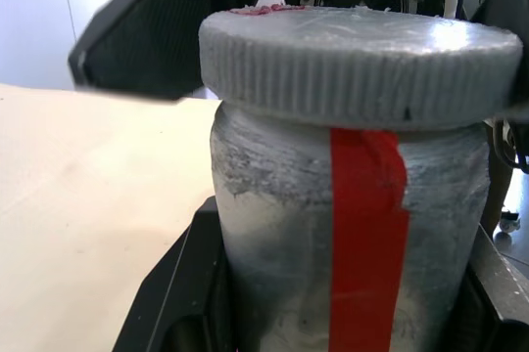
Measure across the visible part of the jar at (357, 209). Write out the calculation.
Actual size ~ 4.2 cm
Endpoints: (218, 209), (482, 209)
Size in pixels = 482 - 218 = 264 px
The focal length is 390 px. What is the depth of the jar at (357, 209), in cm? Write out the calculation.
Distance from the camera = focal length * actual size / size in pixels = 390 * 4.2 / 264 = 6.2 cm
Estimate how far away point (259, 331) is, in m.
0.068
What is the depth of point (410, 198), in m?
0.055
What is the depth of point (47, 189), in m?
0.355
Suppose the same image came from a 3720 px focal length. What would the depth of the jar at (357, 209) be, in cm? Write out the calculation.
Distance from the camera = focal length * actual size / size in pixels = 3720 * 4.2 / 264 = 59.2 cm
